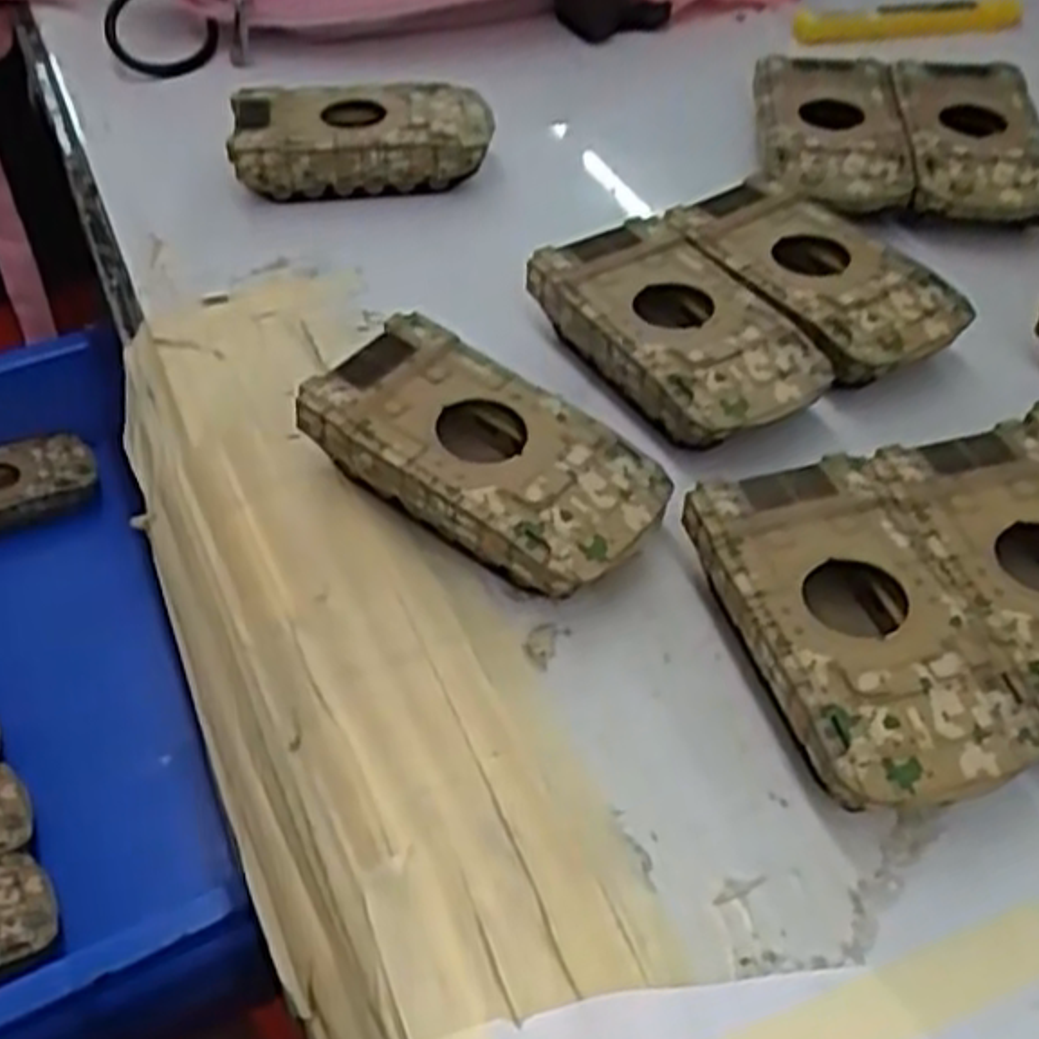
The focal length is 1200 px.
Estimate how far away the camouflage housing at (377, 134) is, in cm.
45.1
